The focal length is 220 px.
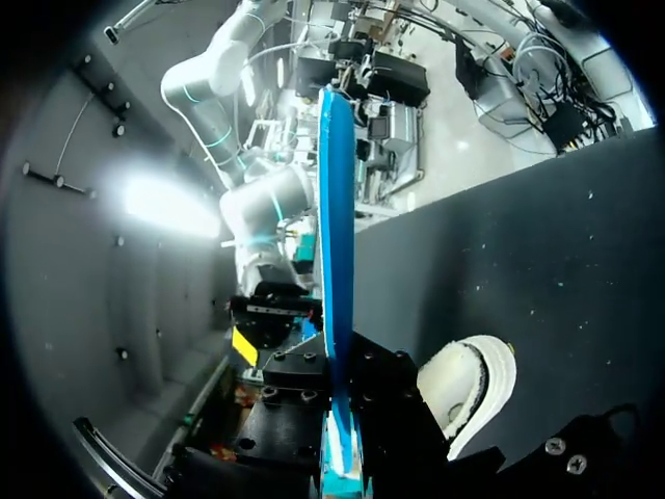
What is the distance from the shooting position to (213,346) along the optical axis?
426.5 centimetres

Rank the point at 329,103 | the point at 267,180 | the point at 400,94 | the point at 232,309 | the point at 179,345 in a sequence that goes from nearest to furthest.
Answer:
the point at 329,103
the point at 232,309
the point at 267,180
the point at 400,94
the point at 179,345

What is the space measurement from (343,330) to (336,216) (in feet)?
0.14

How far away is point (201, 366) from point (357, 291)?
474.7cm

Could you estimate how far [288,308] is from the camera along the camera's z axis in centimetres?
27.6

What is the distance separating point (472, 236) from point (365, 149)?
228.9 centimetres

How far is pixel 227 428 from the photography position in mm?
2890

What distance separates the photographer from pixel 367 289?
1.774 ft

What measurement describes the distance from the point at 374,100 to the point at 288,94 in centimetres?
376.0

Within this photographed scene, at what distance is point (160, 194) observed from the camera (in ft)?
5.00

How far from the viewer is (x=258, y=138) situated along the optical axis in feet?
12.81

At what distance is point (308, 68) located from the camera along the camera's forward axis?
4.760 ft

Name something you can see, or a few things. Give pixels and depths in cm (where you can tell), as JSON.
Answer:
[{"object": "black table", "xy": [540, 251]}, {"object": "shoe", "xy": [473, 387]}, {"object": "insole", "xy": [335, 239], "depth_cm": 7.2}]

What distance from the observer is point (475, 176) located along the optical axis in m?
1.03

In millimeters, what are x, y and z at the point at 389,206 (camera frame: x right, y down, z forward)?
(553, -539, 2329)

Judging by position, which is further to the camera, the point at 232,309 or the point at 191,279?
the point at 191,279

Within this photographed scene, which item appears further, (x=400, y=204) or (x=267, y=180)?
(x=400, y=204)

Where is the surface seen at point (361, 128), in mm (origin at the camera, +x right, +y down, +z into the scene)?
(219, -1246, 1894)
